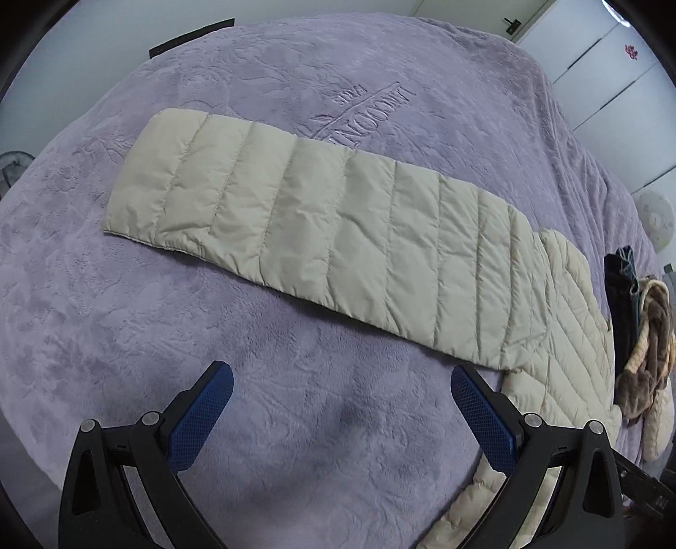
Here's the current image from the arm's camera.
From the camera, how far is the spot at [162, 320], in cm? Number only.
12
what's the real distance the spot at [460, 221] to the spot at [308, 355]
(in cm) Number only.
15
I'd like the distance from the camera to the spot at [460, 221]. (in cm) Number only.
18
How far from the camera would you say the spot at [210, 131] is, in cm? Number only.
14
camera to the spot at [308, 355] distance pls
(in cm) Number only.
14
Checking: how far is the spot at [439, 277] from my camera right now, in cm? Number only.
17
